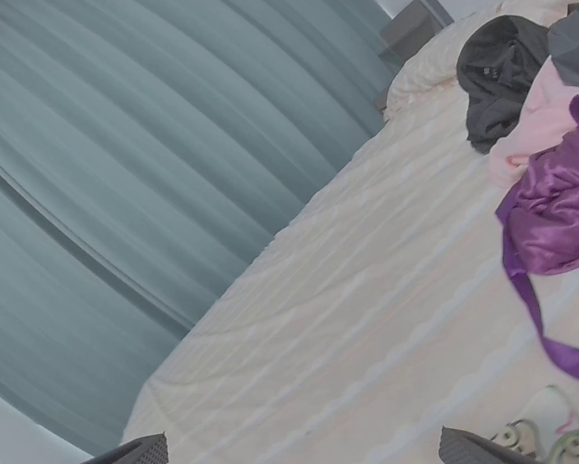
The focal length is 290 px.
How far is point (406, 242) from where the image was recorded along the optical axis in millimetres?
369

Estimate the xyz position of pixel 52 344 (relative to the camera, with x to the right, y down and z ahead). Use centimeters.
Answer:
(-137.8, 57.6, 129.8)

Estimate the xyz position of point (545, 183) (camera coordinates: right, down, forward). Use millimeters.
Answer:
(189, -45, 175)

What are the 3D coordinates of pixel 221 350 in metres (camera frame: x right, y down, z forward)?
(-0.161, 0.270, 0.627)

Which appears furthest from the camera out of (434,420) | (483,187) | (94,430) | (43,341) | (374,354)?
(94,430)

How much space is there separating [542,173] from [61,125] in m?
1.59

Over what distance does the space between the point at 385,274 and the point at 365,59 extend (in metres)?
1.30

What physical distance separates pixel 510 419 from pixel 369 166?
0.68 m

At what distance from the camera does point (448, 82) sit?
2.149ft

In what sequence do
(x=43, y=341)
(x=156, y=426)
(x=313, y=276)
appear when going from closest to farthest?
(x=313, y=276)
(x=156, y=426)
(x=43, y=341)

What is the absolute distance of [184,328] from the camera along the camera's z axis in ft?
4.47

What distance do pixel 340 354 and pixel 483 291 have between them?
0.553 feet

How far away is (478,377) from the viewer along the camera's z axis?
0.17m

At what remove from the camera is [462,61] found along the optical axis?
371mm

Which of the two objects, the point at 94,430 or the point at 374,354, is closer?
the point at 374,354

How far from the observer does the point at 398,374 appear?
0.23m

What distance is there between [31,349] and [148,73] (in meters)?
1.64

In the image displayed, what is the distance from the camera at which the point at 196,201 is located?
4.090 ft

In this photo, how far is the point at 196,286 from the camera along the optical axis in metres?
1.32

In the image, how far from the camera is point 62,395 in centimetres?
137.3

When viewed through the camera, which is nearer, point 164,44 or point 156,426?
point 156,426

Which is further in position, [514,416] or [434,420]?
[434,420]

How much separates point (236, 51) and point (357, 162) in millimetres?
740
